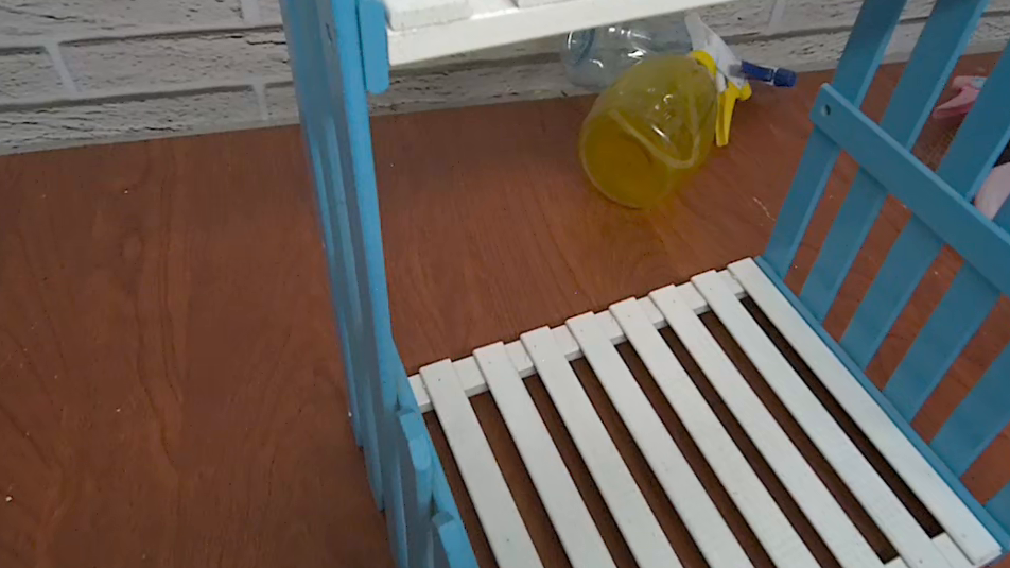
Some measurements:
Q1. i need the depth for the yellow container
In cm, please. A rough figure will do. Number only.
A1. 52

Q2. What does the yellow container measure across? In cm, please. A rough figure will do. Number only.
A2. 12

